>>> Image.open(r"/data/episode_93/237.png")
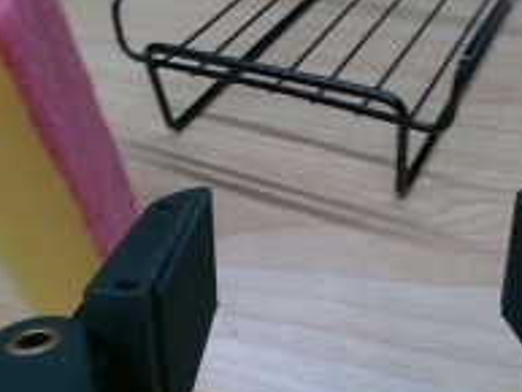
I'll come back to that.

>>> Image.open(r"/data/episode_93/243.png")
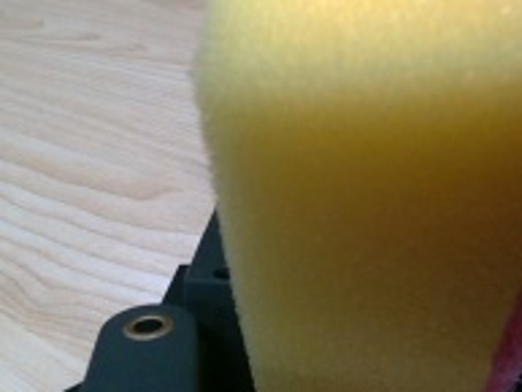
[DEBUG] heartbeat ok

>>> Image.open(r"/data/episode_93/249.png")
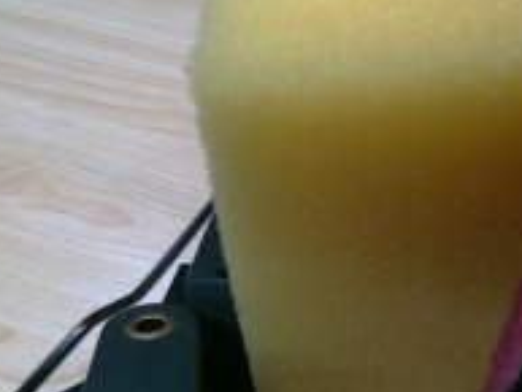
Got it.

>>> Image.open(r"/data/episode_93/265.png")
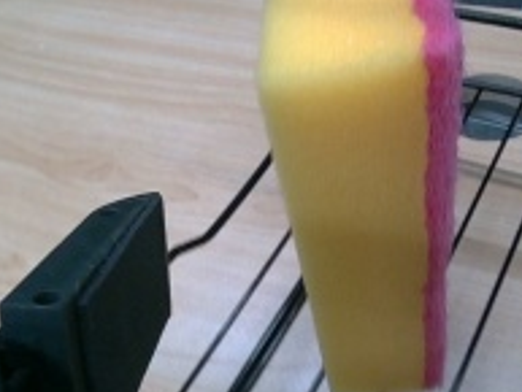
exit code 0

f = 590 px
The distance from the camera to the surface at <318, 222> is 4.1 inches.
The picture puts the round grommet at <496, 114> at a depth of 10.6 inches.
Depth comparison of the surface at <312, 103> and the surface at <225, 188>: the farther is the surface at <225, 188>.
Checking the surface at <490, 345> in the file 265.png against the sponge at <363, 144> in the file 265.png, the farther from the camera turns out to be the surface at <490, 345> in the file 265.png.
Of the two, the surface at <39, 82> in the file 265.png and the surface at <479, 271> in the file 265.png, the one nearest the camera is the surface at <479, 271> in the file 265.png.
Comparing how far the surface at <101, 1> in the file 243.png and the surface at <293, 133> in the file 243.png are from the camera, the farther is the surface at <101, 1> in the file 243.png.
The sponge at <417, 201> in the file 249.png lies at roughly 1.6 inches from the camera.
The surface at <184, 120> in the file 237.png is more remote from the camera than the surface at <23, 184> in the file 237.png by 5.0 inches.
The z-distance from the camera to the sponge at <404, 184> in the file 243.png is 1.6 inches.
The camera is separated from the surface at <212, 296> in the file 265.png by 9.3 inches.
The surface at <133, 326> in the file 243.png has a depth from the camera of 3.0 inches.
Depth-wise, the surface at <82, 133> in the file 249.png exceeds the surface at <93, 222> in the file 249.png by 1.4 inches.
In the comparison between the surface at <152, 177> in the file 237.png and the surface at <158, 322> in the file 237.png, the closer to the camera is the surface at <158, 322> in the file 237.png.
